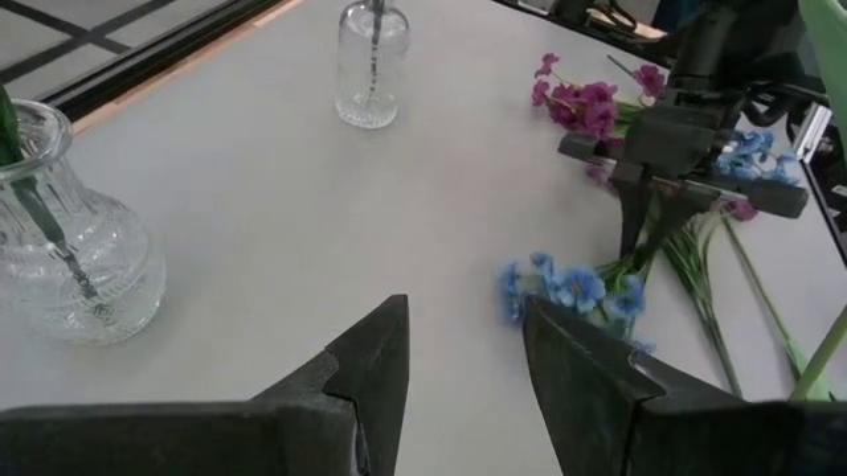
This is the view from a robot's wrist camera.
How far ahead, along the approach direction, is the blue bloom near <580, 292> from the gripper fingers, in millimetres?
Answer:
~194 millimetres.
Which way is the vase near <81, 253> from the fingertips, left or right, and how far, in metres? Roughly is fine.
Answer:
Left: 0.17 metres.
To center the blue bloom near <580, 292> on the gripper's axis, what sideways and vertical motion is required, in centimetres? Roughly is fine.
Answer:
Right: 10 centimetres, down: 9 centimetres.
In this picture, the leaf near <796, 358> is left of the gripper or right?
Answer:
Right.
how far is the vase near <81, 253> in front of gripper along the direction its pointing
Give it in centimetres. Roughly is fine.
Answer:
~9 centimetres.
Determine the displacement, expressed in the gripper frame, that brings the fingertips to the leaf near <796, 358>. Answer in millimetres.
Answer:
Right: 307 millimetres, down: 164 millimetres, forward: 215 millimetres.
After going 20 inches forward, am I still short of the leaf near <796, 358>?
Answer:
No.
